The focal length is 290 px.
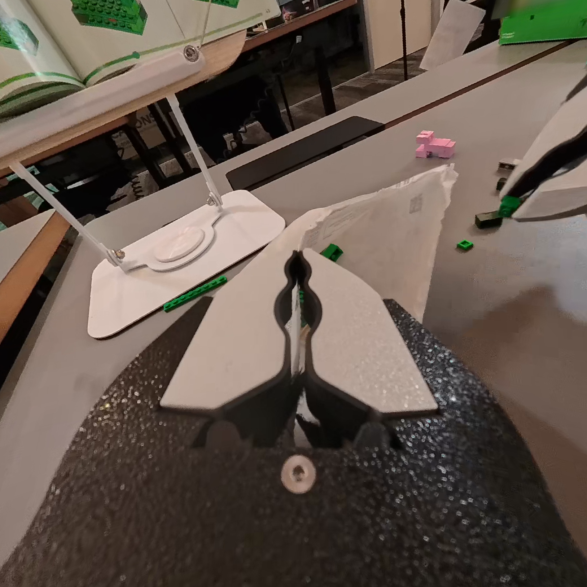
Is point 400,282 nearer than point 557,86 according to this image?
Yes

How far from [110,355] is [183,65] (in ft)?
0.834

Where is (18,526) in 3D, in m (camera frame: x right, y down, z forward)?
(-0.160, 0.134, 0.182)

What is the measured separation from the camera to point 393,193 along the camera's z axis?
6.02 inches

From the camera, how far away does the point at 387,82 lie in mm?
3009

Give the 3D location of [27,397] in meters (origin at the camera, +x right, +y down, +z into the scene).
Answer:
(-0.224, 0.086, 0.254)

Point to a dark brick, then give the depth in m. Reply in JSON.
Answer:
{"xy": [487, 220], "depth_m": 0.223}

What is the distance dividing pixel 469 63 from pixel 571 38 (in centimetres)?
14.4

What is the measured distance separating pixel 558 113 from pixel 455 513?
202mm

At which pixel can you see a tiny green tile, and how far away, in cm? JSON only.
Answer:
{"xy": [464, 244], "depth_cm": 22.1}

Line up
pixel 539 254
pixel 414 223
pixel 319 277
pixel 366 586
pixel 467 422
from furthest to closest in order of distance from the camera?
pixel 539 254 > pixel 414 223 > pixel 319 277 > pixel 467 422 > pixel 366 586

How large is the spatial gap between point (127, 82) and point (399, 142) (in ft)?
1.037

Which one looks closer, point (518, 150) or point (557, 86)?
point (518, 150)

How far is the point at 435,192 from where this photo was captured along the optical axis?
0.508ft

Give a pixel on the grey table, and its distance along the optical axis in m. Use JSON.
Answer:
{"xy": [511, 338], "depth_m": 0.166}

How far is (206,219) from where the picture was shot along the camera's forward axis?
37.7 centimetres

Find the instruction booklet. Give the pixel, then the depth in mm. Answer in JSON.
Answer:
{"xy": [73, 1], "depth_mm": 193}

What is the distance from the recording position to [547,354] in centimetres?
15.5

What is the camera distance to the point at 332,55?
338.4 centimetres

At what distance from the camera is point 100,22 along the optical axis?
0.666 ft

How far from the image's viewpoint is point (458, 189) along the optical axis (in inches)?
10.67
